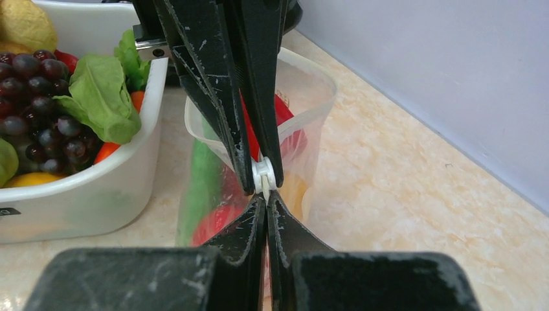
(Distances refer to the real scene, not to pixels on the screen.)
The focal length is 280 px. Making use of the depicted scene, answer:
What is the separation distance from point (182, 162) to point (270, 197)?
1.096ft

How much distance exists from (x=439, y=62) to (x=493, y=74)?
0.094 metres

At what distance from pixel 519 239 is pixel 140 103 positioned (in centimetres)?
58.0

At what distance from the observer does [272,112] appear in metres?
0.121

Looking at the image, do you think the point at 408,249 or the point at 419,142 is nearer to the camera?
the point at 408,249

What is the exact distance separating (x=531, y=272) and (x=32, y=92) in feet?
2.173

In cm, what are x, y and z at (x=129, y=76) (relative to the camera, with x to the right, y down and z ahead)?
(-20.3, -11.3, 39.0)

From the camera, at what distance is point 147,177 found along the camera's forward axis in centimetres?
34.5

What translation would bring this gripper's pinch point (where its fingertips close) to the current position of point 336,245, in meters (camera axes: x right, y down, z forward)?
(0.089, 0.099, 0.233)

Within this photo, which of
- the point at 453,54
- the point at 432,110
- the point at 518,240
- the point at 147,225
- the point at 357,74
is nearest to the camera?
the point at 147,225

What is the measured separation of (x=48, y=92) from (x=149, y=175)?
13.7 cm

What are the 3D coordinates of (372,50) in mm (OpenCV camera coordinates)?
(224, -245, 638)

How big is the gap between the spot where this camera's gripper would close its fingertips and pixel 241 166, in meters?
0.032

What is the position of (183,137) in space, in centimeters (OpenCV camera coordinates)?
(-15.2, -3.4, 46.8)

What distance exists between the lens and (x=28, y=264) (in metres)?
0.319

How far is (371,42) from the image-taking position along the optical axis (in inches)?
24.86

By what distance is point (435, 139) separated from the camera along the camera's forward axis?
545 mm

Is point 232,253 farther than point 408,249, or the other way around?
point 408,249

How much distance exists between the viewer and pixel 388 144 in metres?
0.520

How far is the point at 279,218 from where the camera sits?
4.11 inches

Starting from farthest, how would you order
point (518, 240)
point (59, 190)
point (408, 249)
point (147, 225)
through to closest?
point (518, 240), point (408, 249), point (147, 225), point (59, 190)

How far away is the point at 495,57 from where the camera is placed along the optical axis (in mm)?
459

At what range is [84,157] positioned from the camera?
0.321 m

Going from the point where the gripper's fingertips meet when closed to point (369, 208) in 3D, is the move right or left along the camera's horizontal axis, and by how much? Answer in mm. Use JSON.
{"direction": "right", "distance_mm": 148}

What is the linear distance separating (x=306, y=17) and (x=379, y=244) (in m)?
0.624

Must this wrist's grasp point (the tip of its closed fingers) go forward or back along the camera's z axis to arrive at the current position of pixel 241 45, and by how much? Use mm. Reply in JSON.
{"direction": "back", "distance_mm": 41}

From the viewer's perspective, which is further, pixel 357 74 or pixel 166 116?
pixel 357 74
